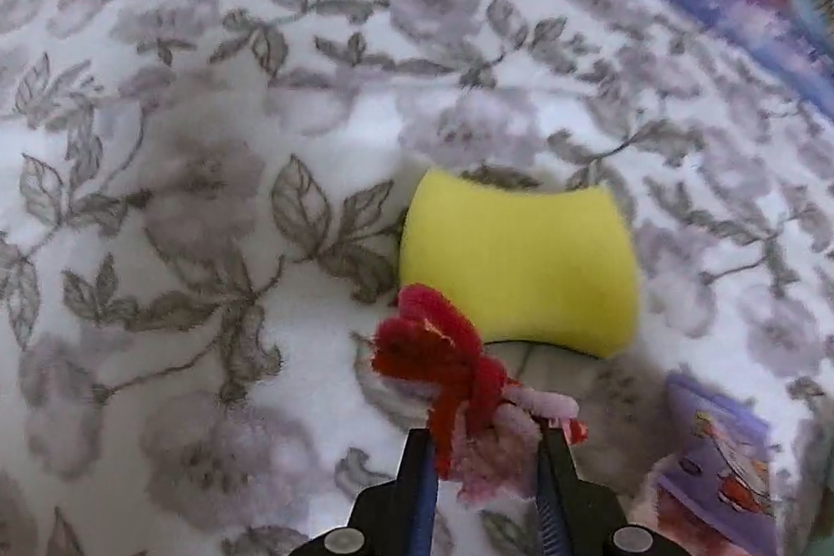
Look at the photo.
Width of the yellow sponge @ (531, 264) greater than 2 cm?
yes
